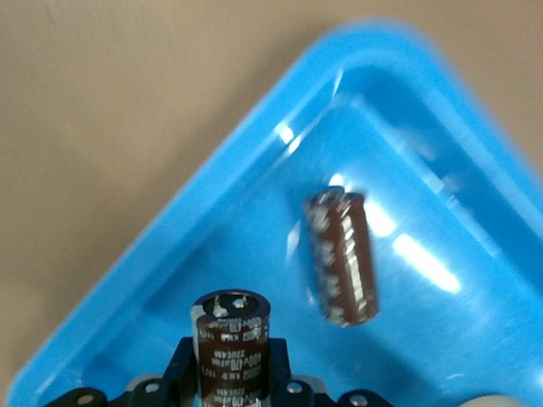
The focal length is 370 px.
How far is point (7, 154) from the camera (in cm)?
17.5
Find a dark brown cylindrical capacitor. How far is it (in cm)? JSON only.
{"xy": [231, 353], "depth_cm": 13.0}
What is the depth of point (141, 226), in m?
0.187
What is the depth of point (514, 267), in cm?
20.2
